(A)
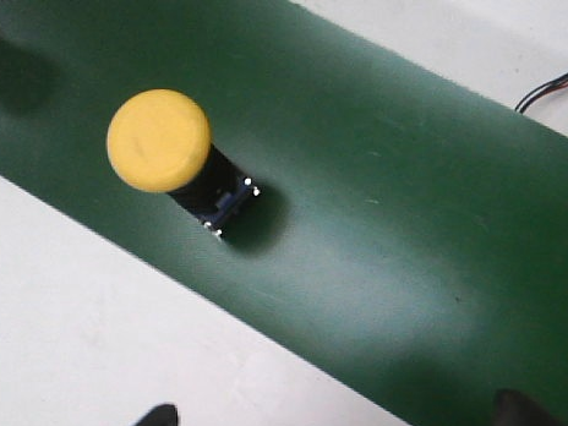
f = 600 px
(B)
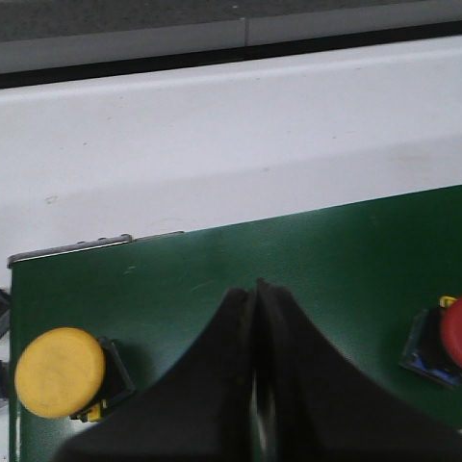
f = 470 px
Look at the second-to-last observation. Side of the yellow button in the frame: left.
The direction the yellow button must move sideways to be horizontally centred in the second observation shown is right.
